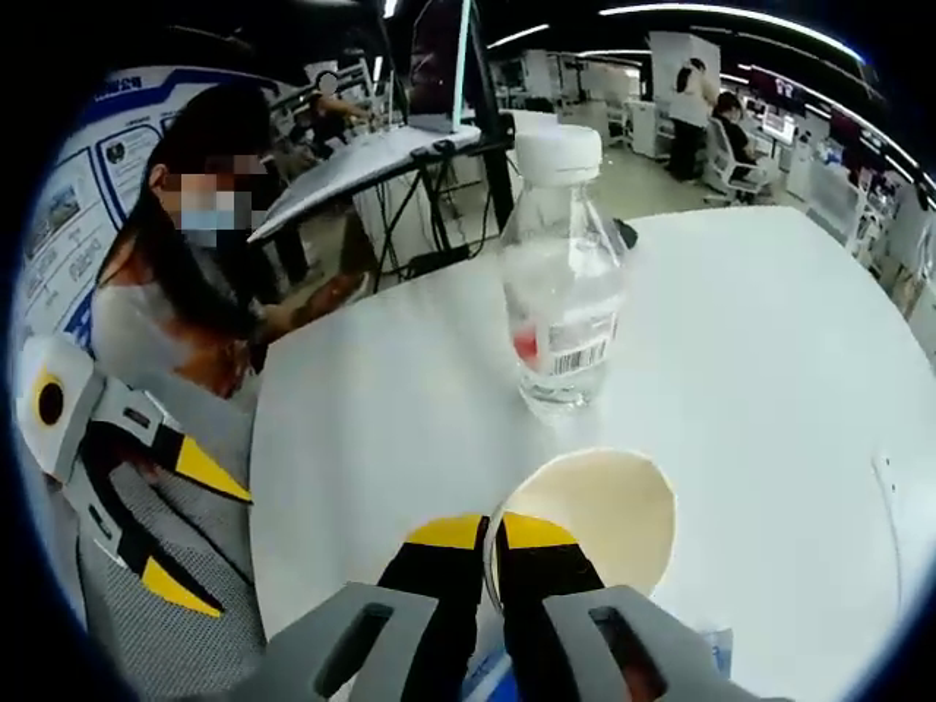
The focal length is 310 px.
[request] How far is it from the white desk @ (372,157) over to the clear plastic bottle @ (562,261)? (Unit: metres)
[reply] Approximately 0.306 m.
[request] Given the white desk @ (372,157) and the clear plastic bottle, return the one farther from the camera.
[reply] The white desk.
